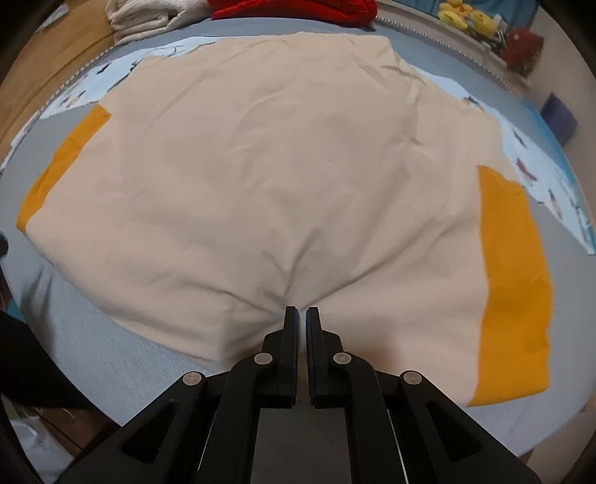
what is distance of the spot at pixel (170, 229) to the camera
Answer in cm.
The spot at pixel (170, 229) is at a depth of 11.4 cm.
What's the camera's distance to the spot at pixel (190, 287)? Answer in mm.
The estimated depth of the spot at pixel (190, 287) from the camera is 116 mm.
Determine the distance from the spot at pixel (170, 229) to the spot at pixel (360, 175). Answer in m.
Going straight from the spot at pixel (170, 229) to the spot at pixel (360, 175) covers 0.122 m.
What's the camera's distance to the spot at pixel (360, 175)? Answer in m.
Looking through the camera, the spot at pixel (360, 175) is about 0.144 m away.
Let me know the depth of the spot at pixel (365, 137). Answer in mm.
The range from the camera to the spot at pixel (365, 137) is 154 mm.
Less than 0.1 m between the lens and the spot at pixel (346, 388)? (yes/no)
Yes
